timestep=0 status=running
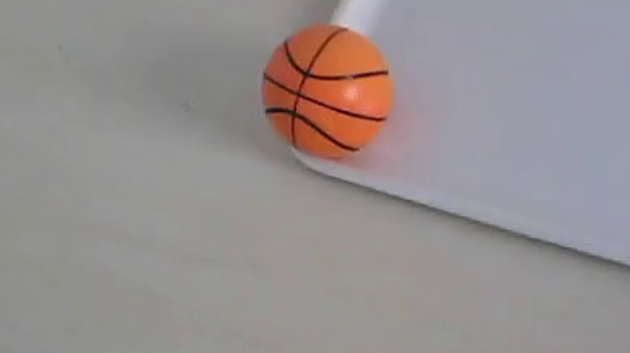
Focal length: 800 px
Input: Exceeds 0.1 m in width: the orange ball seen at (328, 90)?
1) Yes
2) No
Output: 2) No
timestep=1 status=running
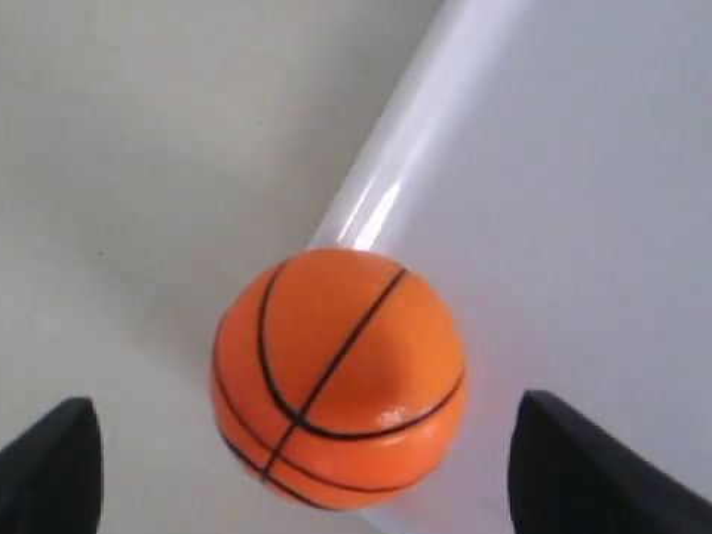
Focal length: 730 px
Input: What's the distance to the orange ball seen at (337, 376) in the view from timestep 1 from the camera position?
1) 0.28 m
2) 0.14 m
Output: 2) 0.14 m
